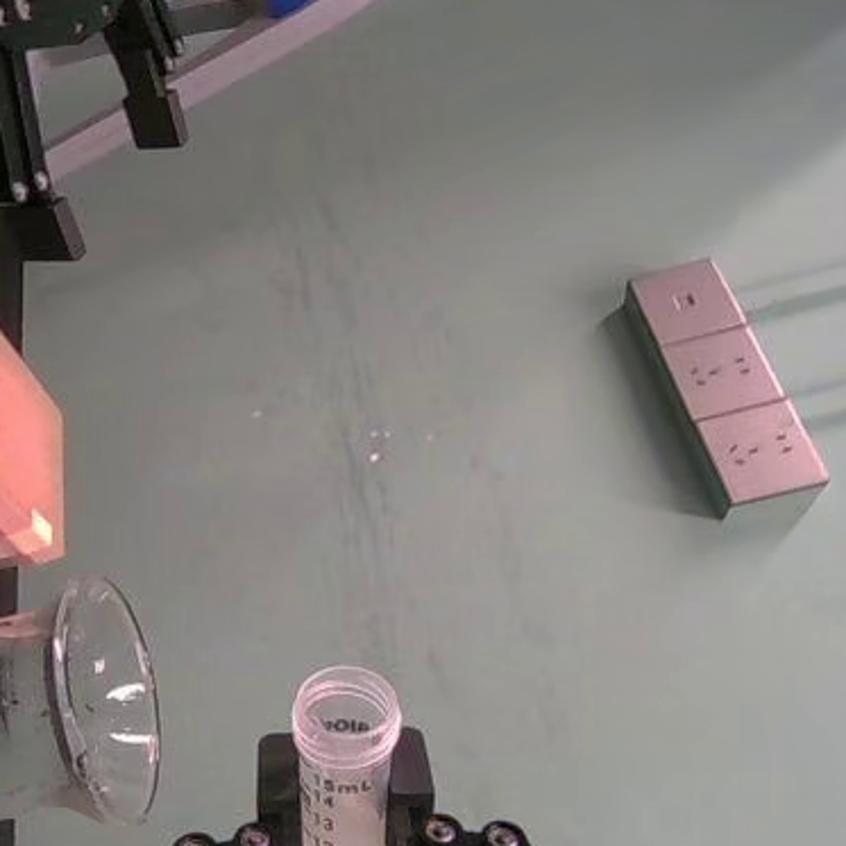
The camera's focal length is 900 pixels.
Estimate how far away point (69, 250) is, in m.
0.260
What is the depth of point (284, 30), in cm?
56.2
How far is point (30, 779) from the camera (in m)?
0.145
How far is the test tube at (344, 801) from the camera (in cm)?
15.0
